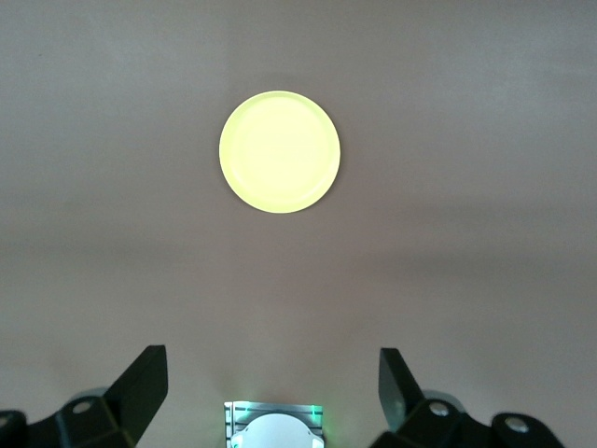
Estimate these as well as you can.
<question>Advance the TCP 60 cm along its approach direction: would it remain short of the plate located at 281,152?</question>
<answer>no</answer>
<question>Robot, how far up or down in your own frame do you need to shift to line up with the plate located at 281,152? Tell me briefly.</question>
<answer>A correction of 12.6 cm up.</answer>
